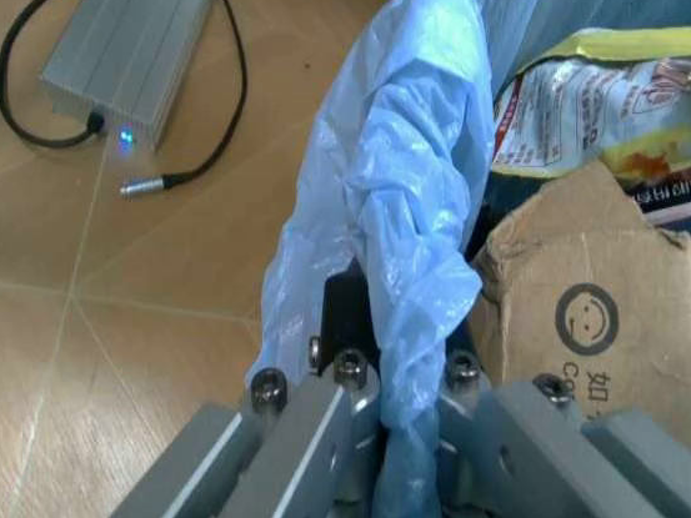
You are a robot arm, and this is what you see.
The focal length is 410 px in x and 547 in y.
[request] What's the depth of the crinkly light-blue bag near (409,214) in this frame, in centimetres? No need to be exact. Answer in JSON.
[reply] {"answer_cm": 8}
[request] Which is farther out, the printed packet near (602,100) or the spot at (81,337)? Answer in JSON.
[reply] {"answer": "spot at (81,337)"}
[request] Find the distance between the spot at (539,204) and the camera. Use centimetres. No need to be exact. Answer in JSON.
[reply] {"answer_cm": 9}
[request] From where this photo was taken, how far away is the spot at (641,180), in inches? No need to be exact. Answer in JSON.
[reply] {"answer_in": 4}
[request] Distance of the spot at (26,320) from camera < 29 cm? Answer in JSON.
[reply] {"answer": false}
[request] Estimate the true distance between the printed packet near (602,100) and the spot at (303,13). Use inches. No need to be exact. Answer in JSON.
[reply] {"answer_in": 28}
